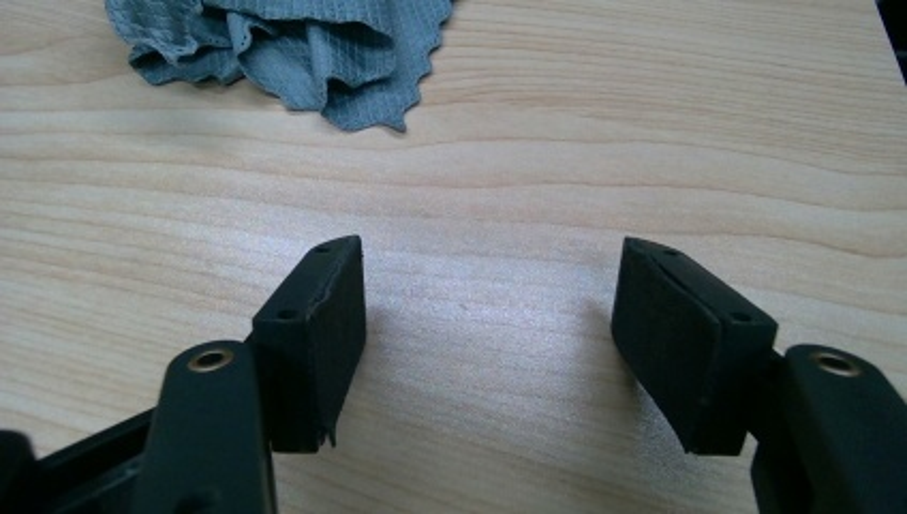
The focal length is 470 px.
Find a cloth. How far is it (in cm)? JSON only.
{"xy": [289, 50], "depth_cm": 14.5}
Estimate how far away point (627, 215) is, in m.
0.122
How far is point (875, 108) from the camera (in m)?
0.142
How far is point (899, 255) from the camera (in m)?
0.116
